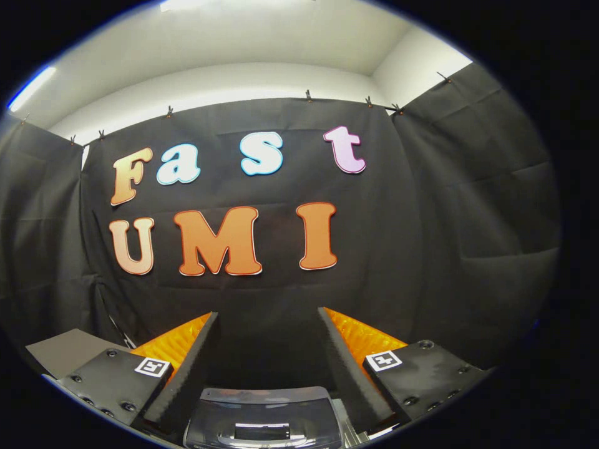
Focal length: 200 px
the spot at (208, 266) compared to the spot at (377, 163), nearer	The spot at (208, 266).
